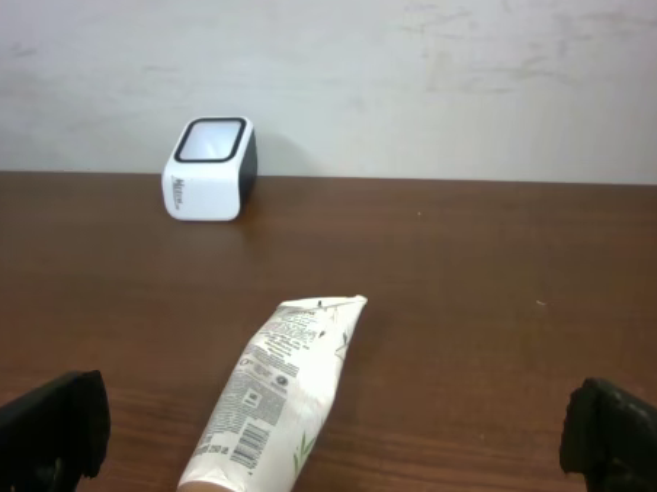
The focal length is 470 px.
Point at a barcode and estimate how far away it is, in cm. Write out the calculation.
Location: (253, 440)
Opposite edges: (242, 464), (258, 428)
Span in pixels = sqrt((258 - 242)^2 + (464 - 428)^2) = 39 px
Actual span: about 2.0 cm
Distance from the camera = focal length * actual span / span in pixels = 470 * 2.0 / 39 = 24.1 cm
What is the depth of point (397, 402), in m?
0.31
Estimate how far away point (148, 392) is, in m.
0.33
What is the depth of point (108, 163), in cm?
69.8
